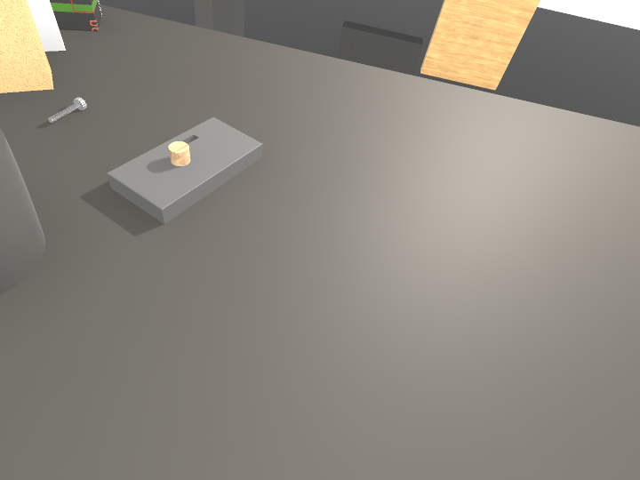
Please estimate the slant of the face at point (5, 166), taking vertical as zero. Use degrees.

~2 deg.

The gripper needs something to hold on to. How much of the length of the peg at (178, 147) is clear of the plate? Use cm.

~1cm.

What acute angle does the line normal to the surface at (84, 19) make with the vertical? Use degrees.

~90 deg.

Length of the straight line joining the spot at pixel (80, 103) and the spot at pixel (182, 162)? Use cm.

~12cm.

